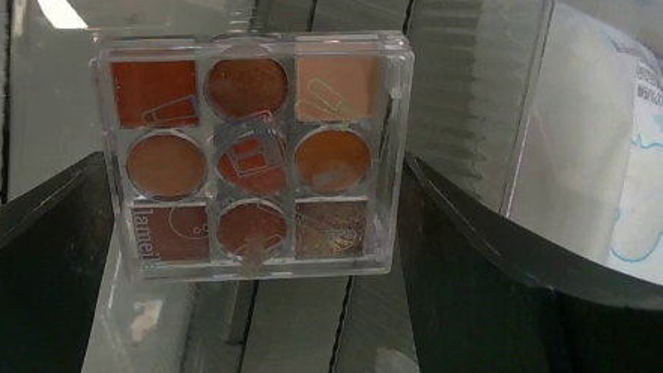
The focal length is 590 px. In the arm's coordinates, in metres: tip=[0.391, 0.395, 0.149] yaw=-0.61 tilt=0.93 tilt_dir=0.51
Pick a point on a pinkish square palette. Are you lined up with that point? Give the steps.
Pinkish square palette: at (251, 154)
Where the gripper would land, going straight down: (256, 167)
Offset right in the image: about -0.008 m
Offset up in the image: about 0.006 m
Image right, in the arm's axes = (cos(yaw), sin(yaw)) = (cos(-0.61), sin(-0.61)) = (0.820, -0.573)
Image up, in the arm's axes = (-sin(yaw), cos(yaw)) = (0.573, 0.820)
Move = offset right * image right + offset up * image up = -0.008 * (0.820, -0.573) + 0.006 * (0.573, 0.820) = (-0.003, 0.010) m
New position = tip + move = (0.391, 0.395) + (-0.003, 0.010) = (0.388, 0.405) m
Length of the move = sqrt((-0.003)^2 + 0.010^2) = 0.010 m
Lined up (within 0.02 m)? 0.010 < 0.02, so yes
